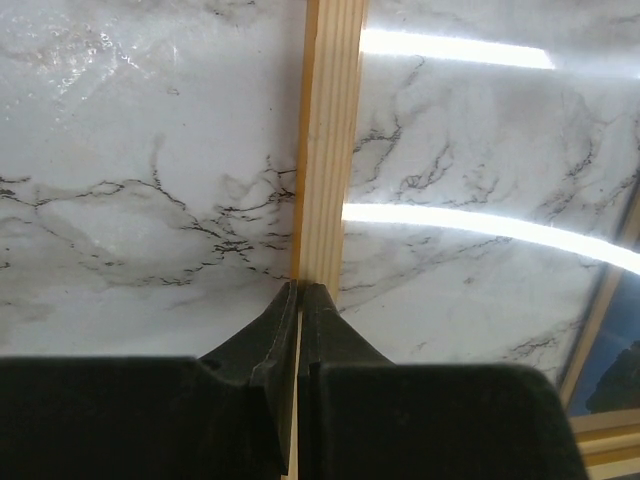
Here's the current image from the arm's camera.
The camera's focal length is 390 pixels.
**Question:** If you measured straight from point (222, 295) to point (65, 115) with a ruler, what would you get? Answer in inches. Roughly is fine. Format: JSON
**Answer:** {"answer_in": 3}

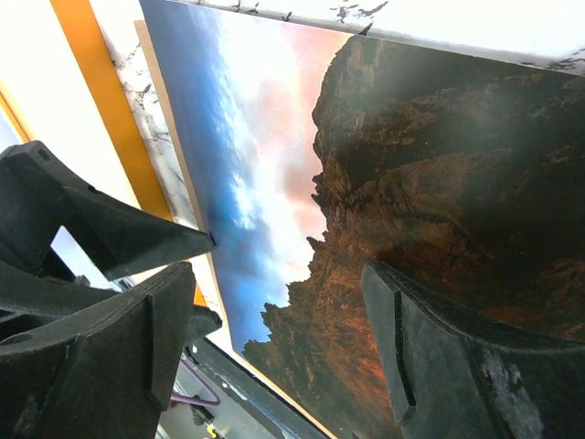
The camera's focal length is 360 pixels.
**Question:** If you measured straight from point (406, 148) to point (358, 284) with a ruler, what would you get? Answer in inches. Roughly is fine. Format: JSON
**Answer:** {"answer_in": 3}

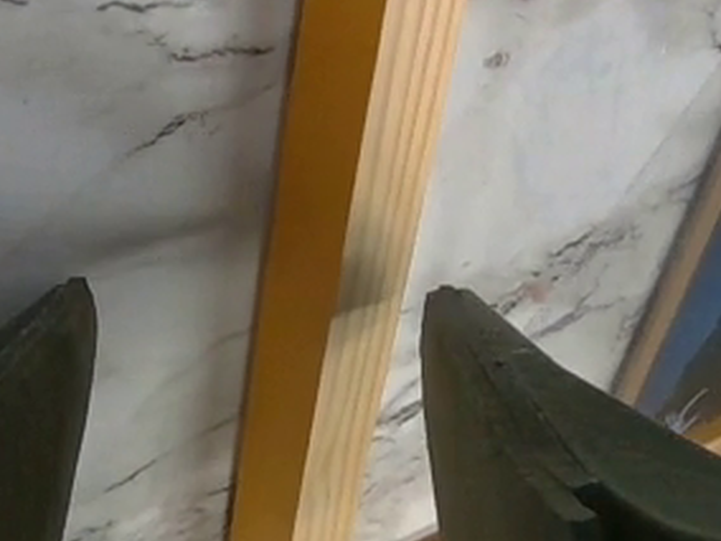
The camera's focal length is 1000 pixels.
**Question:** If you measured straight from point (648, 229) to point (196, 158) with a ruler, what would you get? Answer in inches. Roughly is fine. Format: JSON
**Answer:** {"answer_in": 5}

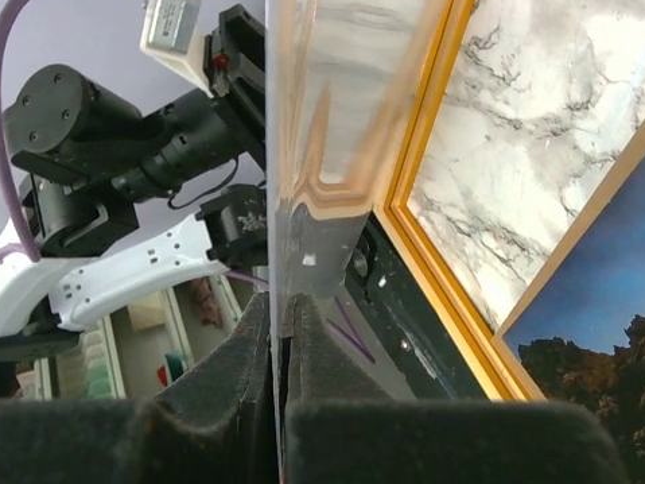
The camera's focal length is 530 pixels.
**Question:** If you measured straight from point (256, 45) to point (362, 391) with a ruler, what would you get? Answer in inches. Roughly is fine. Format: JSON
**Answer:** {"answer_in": 13}

